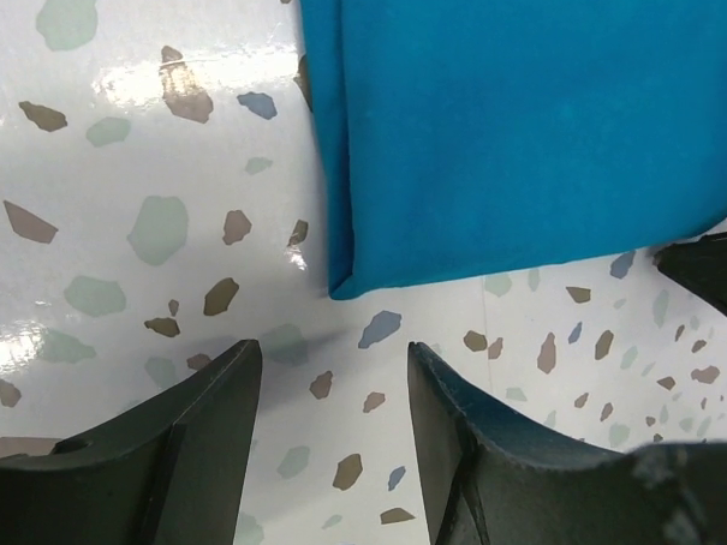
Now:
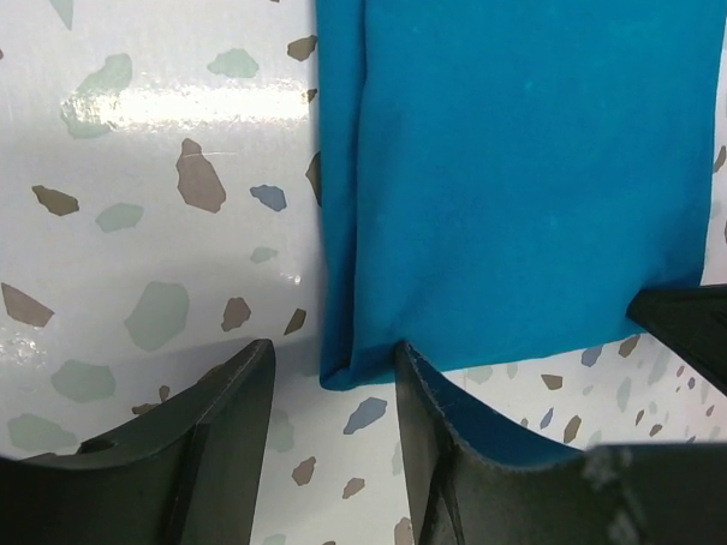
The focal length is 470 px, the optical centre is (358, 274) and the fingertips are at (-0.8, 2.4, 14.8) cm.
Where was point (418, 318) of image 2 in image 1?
[421, 220]
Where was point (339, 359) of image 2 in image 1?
[345, 267]
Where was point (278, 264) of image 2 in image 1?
[274, 175]
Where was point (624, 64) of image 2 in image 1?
out of view
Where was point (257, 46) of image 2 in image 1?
out of view
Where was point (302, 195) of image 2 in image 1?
[291, 100]
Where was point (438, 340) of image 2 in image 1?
[444, 244]
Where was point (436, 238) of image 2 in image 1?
[435, 136]
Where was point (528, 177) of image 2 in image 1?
[533, 67]
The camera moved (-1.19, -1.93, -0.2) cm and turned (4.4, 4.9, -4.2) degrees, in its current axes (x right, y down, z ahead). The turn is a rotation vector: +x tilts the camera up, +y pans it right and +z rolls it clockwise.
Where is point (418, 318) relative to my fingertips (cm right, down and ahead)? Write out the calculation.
Match in image 1: (421, 220)
Lens distortion: small
Without the rotation = (421, 220) rotated by (-4.4, -4.9, 4.2) degrees = (383, 260)
Shift in y = 260 − 318 = -58 px
Pixels from centre = 260 − 274 = -14 px
Depth = (focal length × move down − pixels from centre × move ahead) ÷ shift = (470 × (-1.93) − (-14) × (-0.2)) ÷ (-58) = (-907.1 − 2.8) ÷ (-58) = -909.9 ÷ (-58) = 15.7 cm
Right of the camera = (x − centre x) × depth ÷ focal length = (418 − 358) × 15.7 ÷ 470 = 2.0 cm
Down from the camera = (y − centre y) × depth ÷ focal length = (318 − 274) × 15.7 ÷ 470 = 1.5 cm
From the fingertips = (right, down, depth) − fingertips = (2.0, 1.5, 15.7) − (-0.8, 2.4, 14.8) = (2.8, -0.9, 0.9) cm
Between the fingers? maybe
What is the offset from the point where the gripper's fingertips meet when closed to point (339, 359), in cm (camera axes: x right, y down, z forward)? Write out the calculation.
Match in image 1: (345, 267)
Lens distortion: small
Without the rotation = (345, 267) rotated by (-4.4, -4.9, 4.2) degrees = (304, 301)
Shift in y = 301 − 359 = -58 px
Pixels from centre = 301 − 274 = 27 px
Depth = (focal length × move down − pixels from centre × move ahead) ÷ shift = (470 × (-1.93) − 27 × (-0.2)) ÷ (-58) = (-907.1 − (-5.4)) ÷ (-58) = -901.7 ÷ (-58) = 15.5 cm
Right of the camera = (x − centre x) × depth ÷ focal length = (339 − 358) × 15.5 ÷ 470 = -0.6 cm
Down from the camera = (y − centre y) × depth ÷ focal length = (359 − 274) × 15.5 ÷ 470 = 2.8 cm
From the fingertips = (right, down, depth) − fingertips = (-0.6, 2.8, 15.5) − (-0.8, 2.4, 14.8) = (0.2, 0.4, 0.7) cm
Between the fingers? yes
